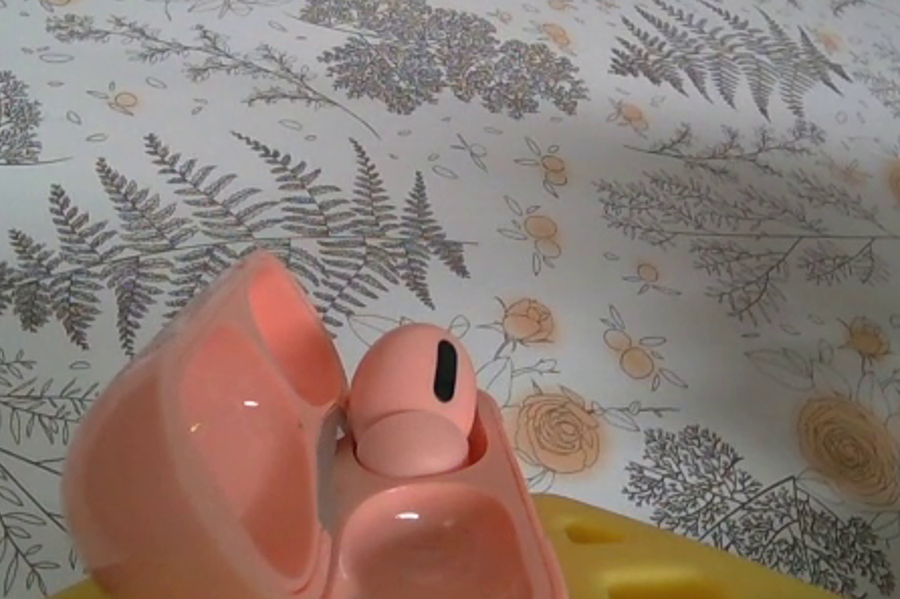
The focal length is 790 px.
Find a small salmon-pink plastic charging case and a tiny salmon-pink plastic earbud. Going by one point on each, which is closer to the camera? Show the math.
Small salmon-pink plastic charging case: at (227, 517), depth ≈ 5.9 cm
Tiny salmon-pink plastic earbud: at (410, 410), depth ≈ 8.7 cm
Depths: 5.9 < 8.7
Closer: small salmon-pink plastic charging case
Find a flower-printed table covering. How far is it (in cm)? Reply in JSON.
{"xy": [711, 168], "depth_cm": 34.3}
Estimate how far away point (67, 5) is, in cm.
30.6
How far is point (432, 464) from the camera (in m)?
0.082
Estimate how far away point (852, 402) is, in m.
0.276
